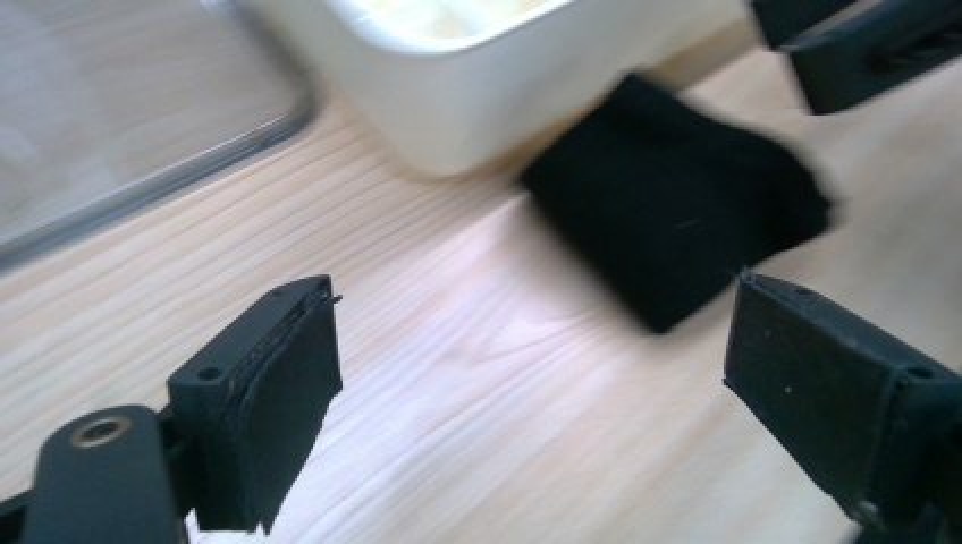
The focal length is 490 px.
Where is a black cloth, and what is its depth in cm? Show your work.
Pixel: (677, 198)
Endpoints: (597, 268), (747, 132)
Span in pixels = √((747 − 597)² + (268 − 132)²) = 202 px
Physical span ≈ 7.6 cm
Distance from the camera = focal length × physical span ÷ span in pixels = 490 × 7.6 ÷ 202 = 18.4 cm
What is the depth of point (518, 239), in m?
0.217
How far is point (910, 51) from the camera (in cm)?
13.1
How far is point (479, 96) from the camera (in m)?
0.187
